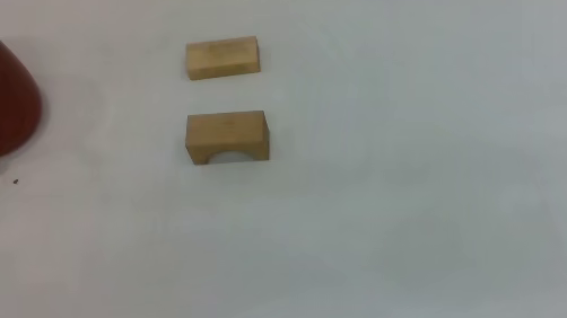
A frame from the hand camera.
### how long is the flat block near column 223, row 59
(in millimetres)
63mm.

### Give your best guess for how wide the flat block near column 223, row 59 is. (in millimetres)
33mm.

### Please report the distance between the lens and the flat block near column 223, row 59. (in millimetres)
591mm.

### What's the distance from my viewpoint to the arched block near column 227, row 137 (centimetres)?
53.5cm.

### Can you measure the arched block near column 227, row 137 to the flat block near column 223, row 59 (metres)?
0.093m.

